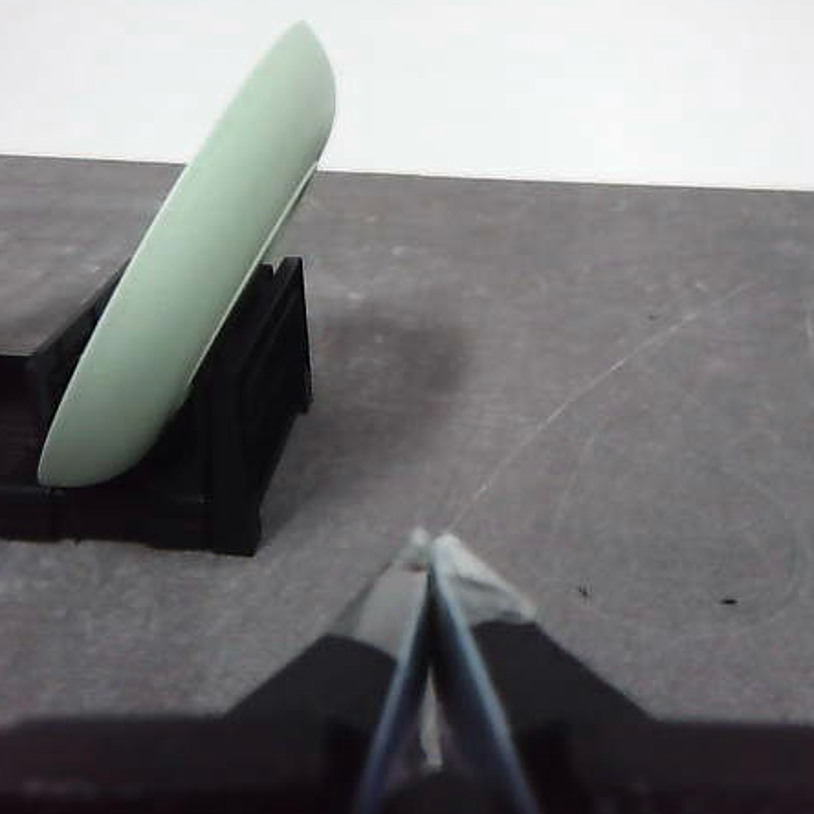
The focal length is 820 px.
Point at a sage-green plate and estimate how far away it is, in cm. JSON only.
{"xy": [228, 204], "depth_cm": 24.0}
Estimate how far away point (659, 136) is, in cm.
71.1
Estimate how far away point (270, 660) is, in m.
0.28
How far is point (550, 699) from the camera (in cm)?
8.2
